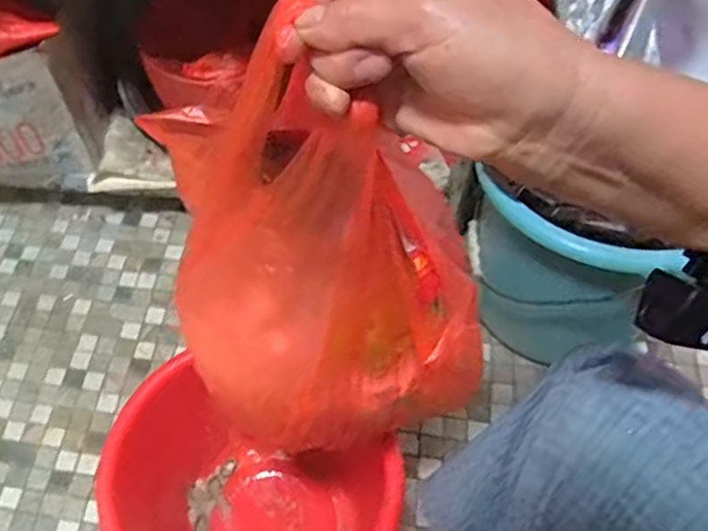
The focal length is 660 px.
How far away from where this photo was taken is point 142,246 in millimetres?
1023

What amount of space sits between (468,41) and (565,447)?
0.906 feet

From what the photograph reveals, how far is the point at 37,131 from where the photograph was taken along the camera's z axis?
35.21 inches

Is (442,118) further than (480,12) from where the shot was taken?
Yes

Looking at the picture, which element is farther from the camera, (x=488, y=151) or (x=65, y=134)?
(x=65, y=134)

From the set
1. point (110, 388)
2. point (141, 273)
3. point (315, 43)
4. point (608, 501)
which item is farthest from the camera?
point (141, 273)

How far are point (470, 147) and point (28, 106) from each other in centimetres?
77.8

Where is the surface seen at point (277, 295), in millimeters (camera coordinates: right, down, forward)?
(-46, 18, 381)

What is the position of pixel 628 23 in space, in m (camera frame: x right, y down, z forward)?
(0.278, -0.248, 0.745)

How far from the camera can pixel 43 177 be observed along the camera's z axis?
3.217 feet

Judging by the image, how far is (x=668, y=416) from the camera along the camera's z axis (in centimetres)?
40.9

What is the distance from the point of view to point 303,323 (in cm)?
38.9

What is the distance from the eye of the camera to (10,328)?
932 millimetres

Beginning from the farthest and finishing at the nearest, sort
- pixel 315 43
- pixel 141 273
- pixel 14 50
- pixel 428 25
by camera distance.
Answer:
pixel 141 273 > pixel 14 50 > pixel 315 43 > pixel 428 25

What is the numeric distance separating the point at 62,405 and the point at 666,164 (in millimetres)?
821

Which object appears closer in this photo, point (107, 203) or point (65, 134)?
point (65, 134)

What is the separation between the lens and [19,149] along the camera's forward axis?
2.974ft

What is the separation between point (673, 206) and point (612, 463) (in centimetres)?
18.3

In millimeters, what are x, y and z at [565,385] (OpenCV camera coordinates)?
(136, 80, 451)

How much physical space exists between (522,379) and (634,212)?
63.5 centimetres

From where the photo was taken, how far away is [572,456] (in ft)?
1.384

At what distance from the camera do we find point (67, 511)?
0.788 m

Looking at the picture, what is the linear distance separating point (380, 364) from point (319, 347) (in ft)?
0.151
